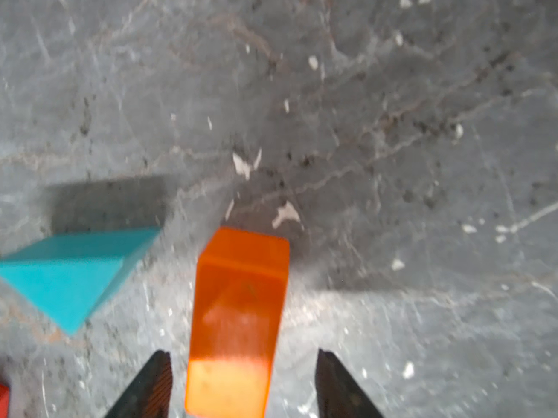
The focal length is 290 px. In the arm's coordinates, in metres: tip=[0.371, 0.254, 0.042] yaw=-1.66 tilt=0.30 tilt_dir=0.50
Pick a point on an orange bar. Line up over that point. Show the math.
Orange bar: at (238, 297)
Where the gripper would land: (251, 364)
Offset right in the picture: about -0.004 m
Offset up in the picture: about 0.024 m
Picture right, in the arm's axes = (cos(yaw), sin(yaw)) = (cos(-1.66), sin(-1.66)) = (-0.089, -0.996)
Picture up, in the arm's axes = (-sin(yaw), cos(yaw)) = (0.996, -0.089)
Move = offset right * picture right + offset up * picture up = -0.004 * (-0.089, -0.996) + 0.024 * (0.996, -0.089) = (0.024, 0.002) m
Goal = tip + move = (0.371, 0.254) + (0.024, 0.002) = (0.395, 0.256) m
Distance to move = sqrt(0.024^2 + 0.002^2) = 0.024 m
Already lined up (within 0.02 m)? 0.024 >= 0.02, so no
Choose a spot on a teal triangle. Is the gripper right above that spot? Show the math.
Teal triangle: at (74, 271)
Where the gripper would land: (251, 364)
Offset right in the picture: about -0.062 m
Offset up in the picture: about 0.027 m
Picture right, in the arm's axes = (cos(yaw), sin(yaw)) = (cos(-1.66), sin(-1.66)) = (-0.089, -0.996)
Picture up, in the arm's axes = (-sin(yaw), cos(yaw)) = (0.996, -0.089)
Move = offset right * picture right + offset up * picture up = -0.062 * (-0.089, -0.996) + 0.027 * (0.996, -0.089) = (0.032, 0.059) m
Goal = tip + move = (0.371, 0.254) + (0.032, 0.059) = (0.403, 0.313) m
Distance to move = sqrt(0.032^2 + 0.059^2) = 0.067 m
Lined up (within 0.02 m)? 0.067 >= 0.02, so no
